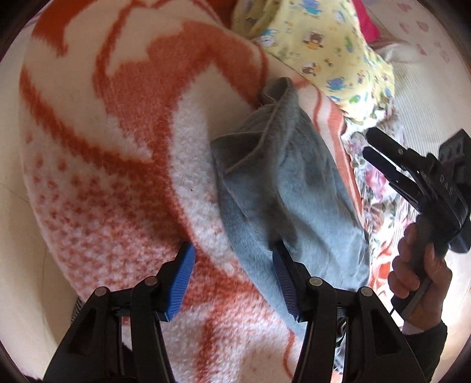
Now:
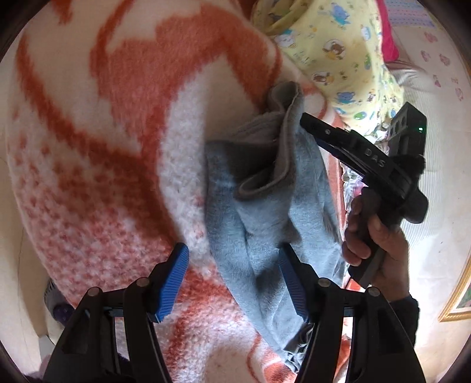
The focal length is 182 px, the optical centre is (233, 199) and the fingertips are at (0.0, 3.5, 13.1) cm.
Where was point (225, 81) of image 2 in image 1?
[218, 87]
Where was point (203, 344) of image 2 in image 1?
[235, 346]
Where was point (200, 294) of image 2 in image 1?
[225, 291]
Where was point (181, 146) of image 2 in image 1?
[188, 148]
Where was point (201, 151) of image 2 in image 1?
[207, 151]
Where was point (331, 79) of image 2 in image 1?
[319, 69]
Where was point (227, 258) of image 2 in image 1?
[248, 251]
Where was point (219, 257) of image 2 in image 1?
[239, 250]
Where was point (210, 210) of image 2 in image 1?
[223, 204]
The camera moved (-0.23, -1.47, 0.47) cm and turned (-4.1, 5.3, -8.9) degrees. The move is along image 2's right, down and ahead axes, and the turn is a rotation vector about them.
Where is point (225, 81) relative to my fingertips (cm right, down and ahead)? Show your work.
Same point in image 1: (218, 87)
Lens distortion: noticeable, but triangulation still works here
With the camera's turn undone = (218, 87) rotated by (4.1, -5.3, 8.9) degrees = (219, 65)
Shift in y = 65 − 81 = -16 px
Pixels from centre = 65 − 199 = -134 px
Depth = (focal length × move down − pixels from centre × move ahead) / shift = (182 × (-1.47) − (-134) × 0.47) / (-16) = (-267.54 − (-62.98)) / (-16) = -204.56 / (-16) = 12.8 cm
Right of the camera ≈ -0.7 cm
Down from the camera ≈ -9.8 cm
From the fingertips = (right, down, depth) − fingertips = (-0.7, -9.8, 12.8) − (0.0, 3.5, 13.1) = (-0.7, -13.3, -0.3) cm
Between the fingers? no
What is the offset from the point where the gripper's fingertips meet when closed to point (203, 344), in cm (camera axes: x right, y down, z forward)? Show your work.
Same point in image 1: (235, 346)
Lens distortion: too large to triangulate
Depth ≈ 13.6 cm
Right of the camera ≈ -2.9 cm
Down from the camera ≈ 14.4 cm
From the fingertips = (right, down, depth) − fingertips = (-2.9, 14.4, 13.6) − (0.0, 3.5, 13.1) = (-2.9, 10.9, 0.5) cm
Between the fingers? no
